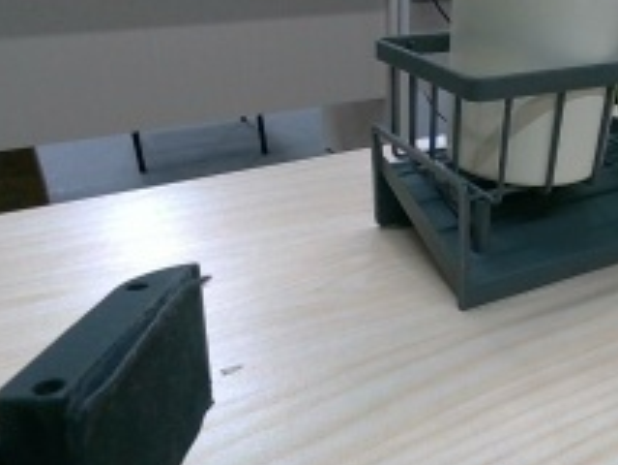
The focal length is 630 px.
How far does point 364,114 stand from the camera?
75.25 inches

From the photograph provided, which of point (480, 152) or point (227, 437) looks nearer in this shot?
point (227, 437)

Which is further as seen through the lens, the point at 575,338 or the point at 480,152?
the point at 480,152

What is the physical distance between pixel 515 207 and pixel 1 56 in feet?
4.460

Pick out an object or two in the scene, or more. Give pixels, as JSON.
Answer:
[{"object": "basket", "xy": [596, 175]}]

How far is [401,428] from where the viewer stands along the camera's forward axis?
21.6cm

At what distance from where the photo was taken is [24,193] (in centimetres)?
189.7

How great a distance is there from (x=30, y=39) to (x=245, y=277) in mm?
1284

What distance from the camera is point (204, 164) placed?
2.256m

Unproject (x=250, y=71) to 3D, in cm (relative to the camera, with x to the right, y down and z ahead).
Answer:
(-13.5, -39.2, 157.6)

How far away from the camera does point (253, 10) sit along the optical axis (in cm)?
150.7

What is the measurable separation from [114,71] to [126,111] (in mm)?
96

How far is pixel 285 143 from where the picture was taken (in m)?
2.405

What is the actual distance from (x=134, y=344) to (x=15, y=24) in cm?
148.6

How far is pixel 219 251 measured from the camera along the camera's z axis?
34.3cm

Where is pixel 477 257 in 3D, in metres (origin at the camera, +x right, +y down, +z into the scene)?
(0.078, 0.011, 0.284)

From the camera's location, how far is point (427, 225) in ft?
0.983

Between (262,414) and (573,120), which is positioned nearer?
(262,414)
